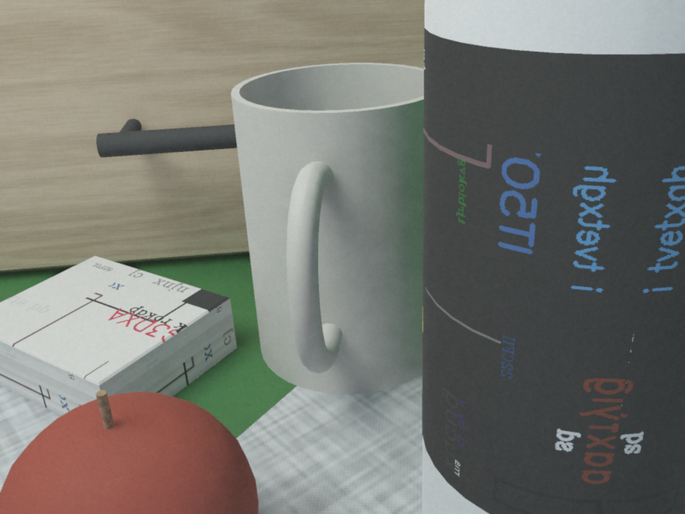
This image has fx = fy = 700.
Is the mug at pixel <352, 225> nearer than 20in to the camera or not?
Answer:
yes
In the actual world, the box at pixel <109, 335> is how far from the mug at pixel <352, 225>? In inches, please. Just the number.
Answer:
4.3
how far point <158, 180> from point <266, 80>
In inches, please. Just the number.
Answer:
4.2
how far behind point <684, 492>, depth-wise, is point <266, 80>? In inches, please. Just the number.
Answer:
4.9
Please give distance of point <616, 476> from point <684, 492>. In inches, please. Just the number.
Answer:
0.9
